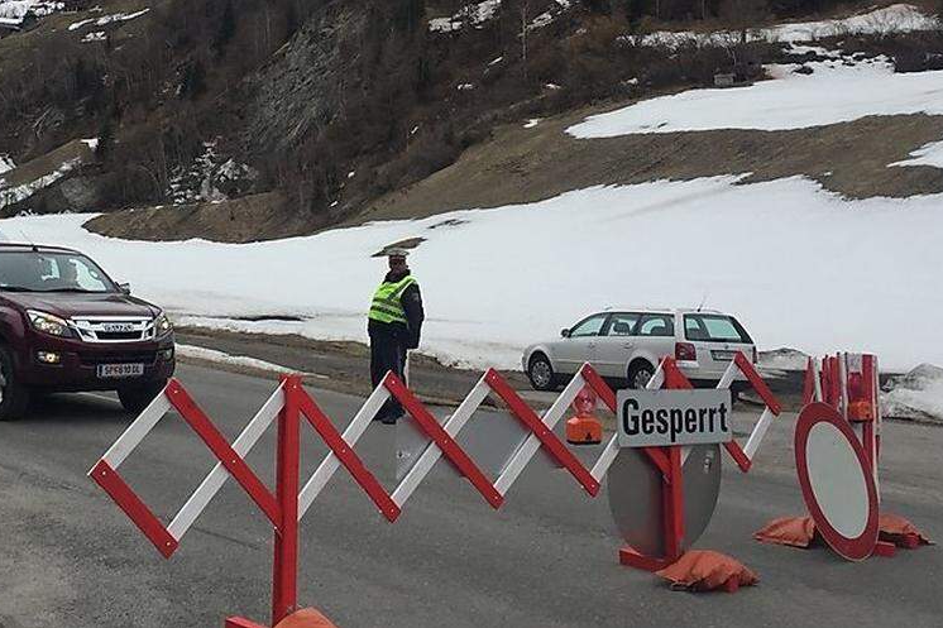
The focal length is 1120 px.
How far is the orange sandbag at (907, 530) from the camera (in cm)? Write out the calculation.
Opposite edges: (879, 523), (932, 544)
Actual span ≈ 35.8 cm
Span in pixels = √((932 - 879)² + (544 - 523)²) = 57 px
Depth = focal length × actual span / span in pixels = 1120 × 35.8 / 57 = 703.4 cm
